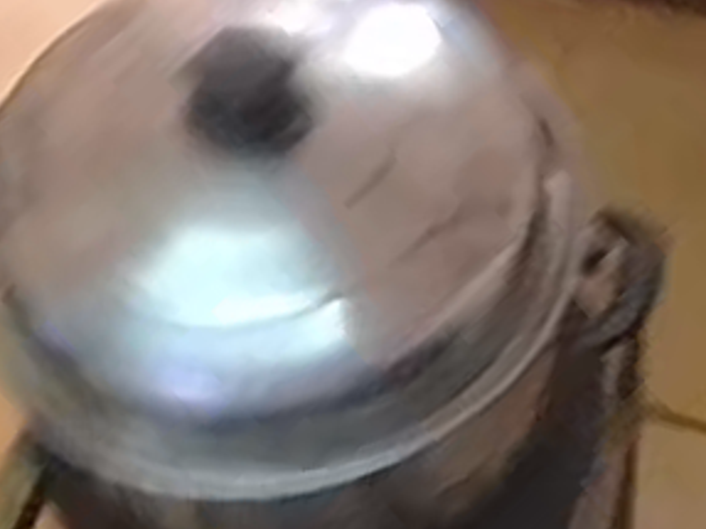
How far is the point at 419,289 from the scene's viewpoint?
719 mm

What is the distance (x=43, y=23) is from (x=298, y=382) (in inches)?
54.03

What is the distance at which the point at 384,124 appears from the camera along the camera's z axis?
29.31 inches

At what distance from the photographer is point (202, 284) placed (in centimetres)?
70.0

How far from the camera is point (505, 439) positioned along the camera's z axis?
75.2 centimetres

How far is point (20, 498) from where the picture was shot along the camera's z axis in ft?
2.815

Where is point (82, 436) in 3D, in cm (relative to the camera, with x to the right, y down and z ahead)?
(-12.2, 7.8, 71.0)

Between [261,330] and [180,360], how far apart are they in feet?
0.127

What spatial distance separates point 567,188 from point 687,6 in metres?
1.303

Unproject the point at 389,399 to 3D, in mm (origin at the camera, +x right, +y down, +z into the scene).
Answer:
(17, 63, 717)

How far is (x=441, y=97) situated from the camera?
744 millimetres

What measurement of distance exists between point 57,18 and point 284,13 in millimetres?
1287

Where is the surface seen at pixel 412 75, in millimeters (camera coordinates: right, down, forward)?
(29, -92, 743)

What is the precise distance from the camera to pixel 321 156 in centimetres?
74.2

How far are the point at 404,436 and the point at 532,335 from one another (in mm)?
78

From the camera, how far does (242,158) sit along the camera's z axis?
69.4cm

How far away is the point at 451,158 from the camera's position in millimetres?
746
